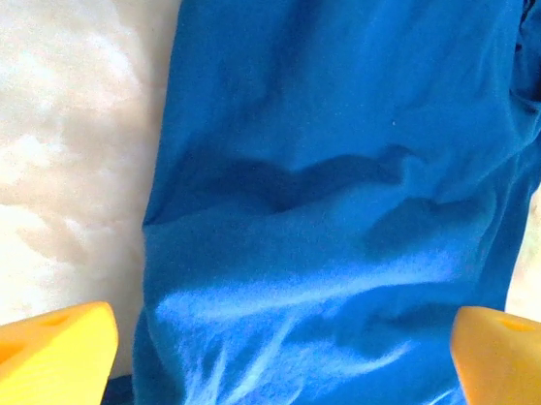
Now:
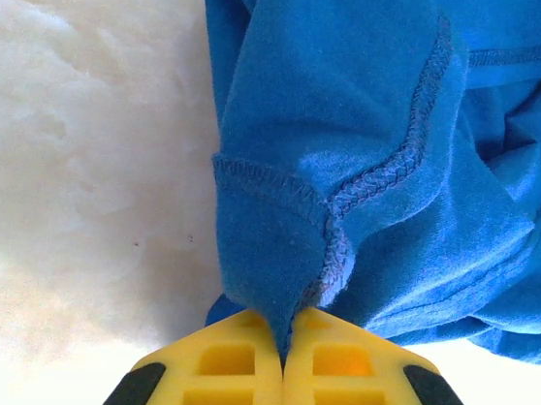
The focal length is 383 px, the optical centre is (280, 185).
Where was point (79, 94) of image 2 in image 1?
[46, 277]
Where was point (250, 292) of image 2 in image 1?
moved
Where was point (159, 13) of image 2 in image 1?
[119, 198]
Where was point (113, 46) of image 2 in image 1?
[78, 232]
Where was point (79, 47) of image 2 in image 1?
[48, 237]
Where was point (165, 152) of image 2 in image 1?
[119, 314]
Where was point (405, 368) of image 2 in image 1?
on the gripper
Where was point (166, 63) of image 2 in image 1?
[123, 240]
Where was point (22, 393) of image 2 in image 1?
out of view
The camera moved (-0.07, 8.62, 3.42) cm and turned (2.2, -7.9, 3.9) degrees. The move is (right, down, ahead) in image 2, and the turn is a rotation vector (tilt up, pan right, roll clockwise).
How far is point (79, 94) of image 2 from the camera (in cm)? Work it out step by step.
In image 1: (46, 277)
Lens distortion: small
Corrected for the turn = (46, 277) rotated by (-2.2, 7.9, -3.9) degrees = (118, 299)
Disparity in y = 299 − 94 = 205 px
Pixels from centre = 299 − 185 = 114 px
Depth = (focal length × move down − pixels from centre × move ahead) / disparity = (383 × 8.62 − 114 × 3.42) / 205 = (3301.46 − 389.88) / 205 = 2911.58 / 205 = 14.2 cm
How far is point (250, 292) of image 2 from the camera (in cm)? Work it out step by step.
In image 1: it moved, so can't triangulate
Depth ≈ 8.4 cm
